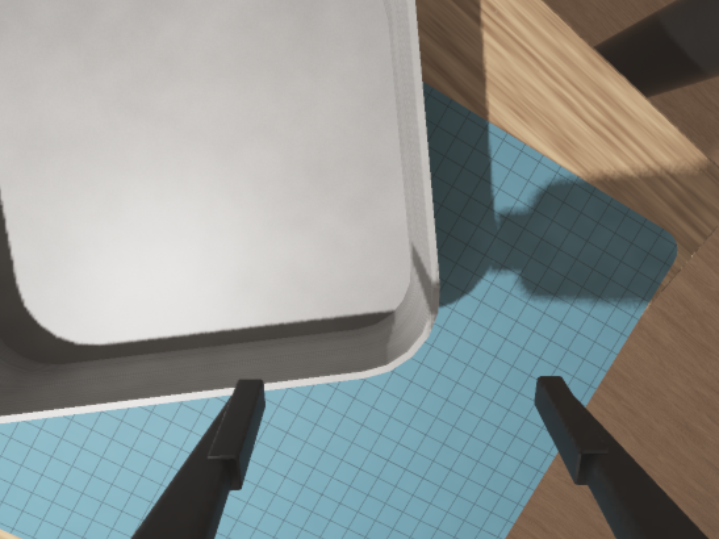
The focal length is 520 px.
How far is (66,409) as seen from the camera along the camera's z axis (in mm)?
205

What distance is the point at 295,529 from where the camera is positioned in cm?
28.9

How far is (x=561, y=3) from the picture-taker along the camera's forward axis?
44.22 inches

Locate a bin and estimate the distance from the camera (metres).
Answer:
(187, 168), 0.255 metres

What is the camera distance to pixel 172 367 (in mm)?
241

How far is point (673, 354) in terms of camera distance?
1.26 metres

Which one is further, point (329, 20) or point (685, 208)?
point (685, 208)

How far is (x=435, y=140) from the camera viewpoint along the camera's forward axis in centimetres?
26.0

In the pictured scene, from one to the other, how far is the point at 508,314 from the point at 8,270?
0.25 metres

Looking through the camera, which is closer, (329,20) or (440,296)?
(329,20)

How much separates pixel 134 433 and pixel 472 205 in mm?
211

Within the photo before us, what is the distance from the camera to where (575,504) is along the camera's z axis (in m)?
1.31

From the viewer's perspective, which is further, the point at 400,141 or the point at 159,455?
the point at 159,455

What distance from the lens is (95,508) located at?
0.28m

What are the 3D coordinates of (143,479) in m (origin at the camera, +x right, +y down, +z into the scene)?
(-0.113, 0.110, 0.281)

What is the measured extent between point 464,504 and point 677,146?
0.738ft

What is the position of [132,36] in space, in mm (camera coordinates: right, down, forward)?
(-106, -109, 245)

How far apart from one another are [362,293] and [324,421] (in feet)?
0.24
